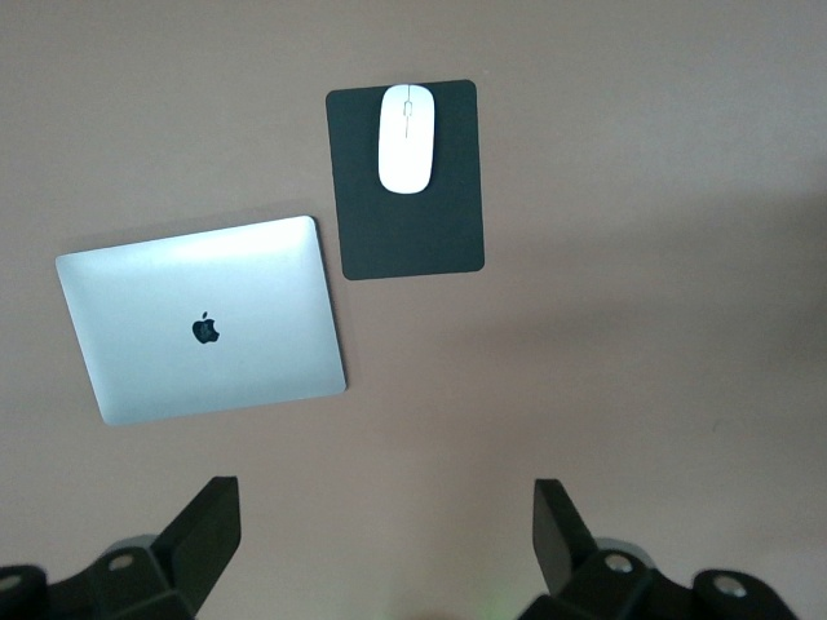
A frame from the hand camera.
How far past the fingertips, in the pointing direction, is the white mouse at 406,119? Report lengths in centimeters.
38.1 cm.
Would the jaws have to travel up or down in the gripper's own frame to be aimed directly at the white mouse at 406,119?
Up.
